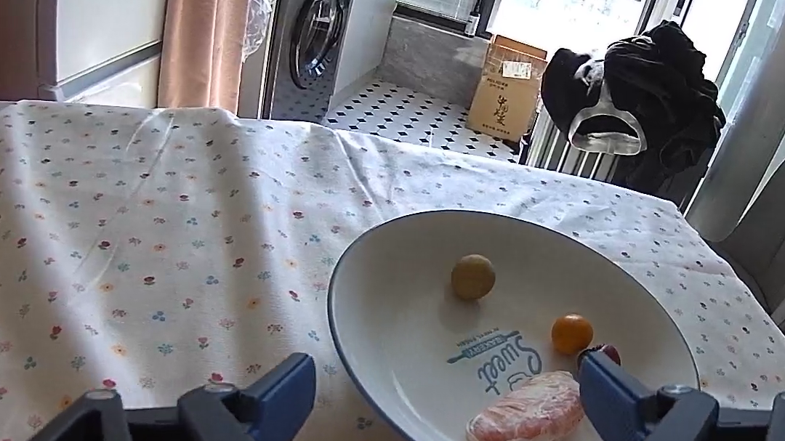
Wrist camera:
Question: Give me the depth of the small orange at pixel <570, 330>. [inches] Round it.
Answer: 12 in.

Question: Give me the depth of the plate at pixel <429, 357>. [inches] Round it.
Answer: 11 in.

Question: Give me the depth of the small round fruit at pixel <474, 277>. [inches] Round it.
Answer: 13 in.

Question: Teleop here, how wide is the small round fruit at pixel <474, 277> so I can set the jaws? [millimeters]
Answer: 27 mm.

